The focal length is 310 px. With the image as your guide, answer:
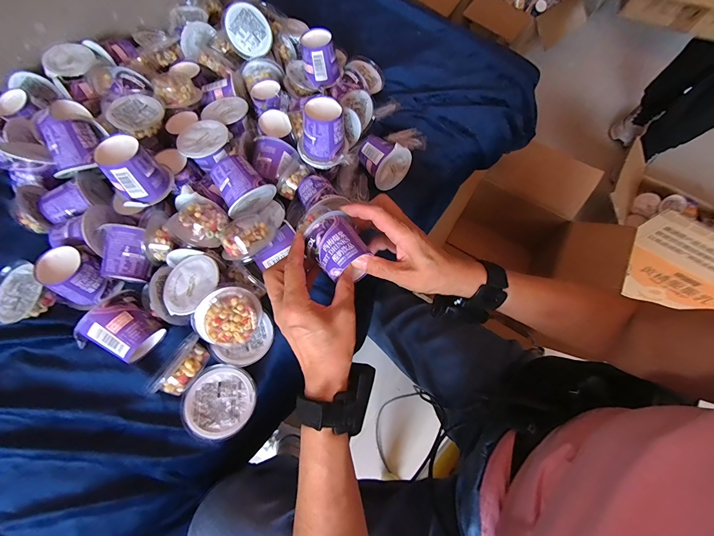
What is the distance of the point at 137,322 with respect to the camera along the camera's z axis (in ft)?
1.128

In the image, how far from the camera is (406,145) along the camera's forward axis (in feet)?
1.756

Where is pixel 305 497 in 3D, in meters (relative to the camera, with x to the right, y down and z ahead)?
(-0.045, 0.197, 0.270)

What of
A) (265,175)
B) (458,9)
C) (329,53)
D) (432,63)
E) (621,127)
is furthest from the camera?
(458,9)

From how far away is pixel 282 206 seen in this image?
446mm

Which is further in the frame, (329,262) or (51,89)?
(51,89)

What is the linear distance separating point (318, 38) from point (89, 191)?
15.49 inches

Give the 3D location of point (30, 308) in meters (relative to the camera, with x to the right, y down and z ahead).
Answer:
(-0.373, 0.046, 0.359)

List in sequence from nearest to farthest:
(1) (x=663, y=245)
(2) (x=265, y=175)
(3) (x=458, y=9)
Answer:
1. (2) (x=265, y=175)
2. (1) (x=663, y=245)
3. (3) (x=458, y=9)

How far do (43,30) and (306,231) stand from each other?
1.814 feet

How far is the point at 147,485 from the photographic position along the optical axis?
31.5 centimetres

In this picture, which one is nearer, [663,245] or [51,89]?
[51,89]

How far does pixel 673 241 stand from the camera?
783 mm

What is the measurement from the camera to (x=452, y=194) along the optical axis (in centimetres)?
54.7

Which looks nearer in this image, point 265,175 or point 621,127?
point 265,175

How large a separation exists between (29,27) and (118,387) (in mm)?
551

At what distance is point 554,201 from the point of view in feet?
2.871

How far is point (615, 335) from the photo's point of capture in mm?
338

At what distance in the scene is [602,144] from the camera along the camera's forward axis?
1.304 metres

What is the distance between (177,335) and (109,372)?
0.252 feet

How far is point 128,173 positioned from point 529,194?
92.2cm

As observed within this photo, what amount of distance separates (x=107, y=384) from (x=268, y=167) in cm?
32.1

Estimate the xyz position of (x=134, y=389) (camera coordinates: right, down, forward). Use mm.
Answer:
(-246, 135, 348)
